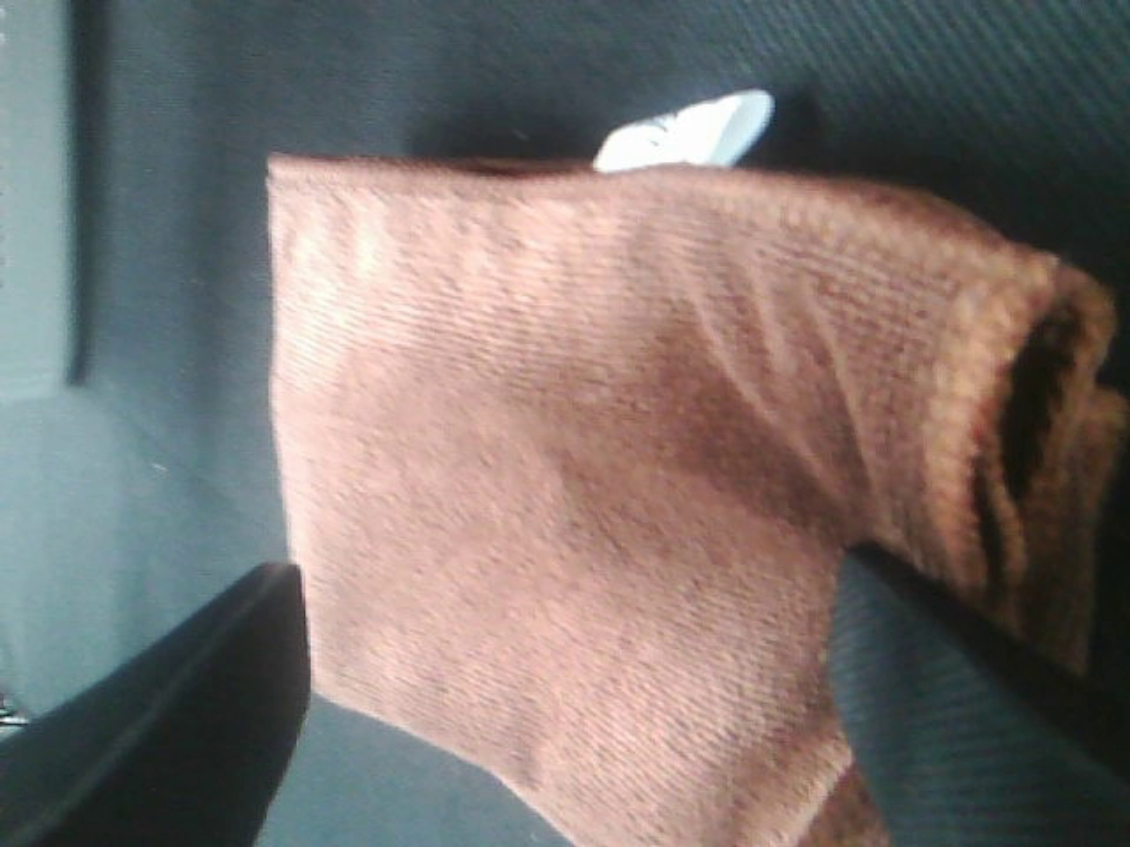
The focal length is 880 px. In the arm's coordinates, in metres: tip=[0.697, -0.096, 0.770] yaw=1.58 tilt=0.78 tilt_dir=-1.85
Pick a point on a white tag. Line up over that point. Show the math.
White tag: at (712, 131)
Spot straight below the gripper: (675, 573)
Gap right in the picture ~ 0.003 m
Gap up in the picture ~ 0.068 m
Picture right, in the arm's axes = (cos(yaw), sin(yaw)) = (cos(1.58), sin(1.58)) = (-0.009, 1.000)
Picture up, in the arm's axes = (-sin(yaw), cos(yaw)) = (-1.000, -0.009)
Move = gap right * picture right + gap up * picture up = 0.003 * (-0.009, 1.000) + 0.068 * (-1.000, -0.009) = (-0.068, 0.002) m
New position = tip + move = (0.697, -0.096) + (-0.068, 0.002) = (0.629, -0.094) m
Distance to move = sqrt((-0.068)**2 + 0.002**2) = 0.068 m
Lined up before the move (within 0.02 m)? 0.068 >= 0.02, so no
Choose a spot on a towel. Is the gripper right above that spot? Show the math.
Towel: at (594, 413)
Spot straight below the gripper: (675, 573)
Gap right in the picture ~ -0.016 m
Gap up in the picture ~ 0.024 m
Picture right, in the arm's axes = (cos(yaw), sin(yaw)) = (cos(1.58), sin(1.58)) = (-0.009, 1.000)
Picture up, in the arm's axes = (-sin(yaw), cos(yaw)) = (-1.000, -0.009)
Move = gap right * picture right + gap up * picture up = -0.016 * (-0.009, 1.000) + 0.024 * (-1.000, -0.009) = (-0.024, -0.016) m
New position = tip + move = (0.697, -0.096) + (-0.024, -0.016) = (0.673, -0.112) m
Distance to move = sqrt((-0.024)**2 + (-0.016)**2) = 0.029 m
Lined up (within 0.02 m)? 0.029 >= 0.02, so no
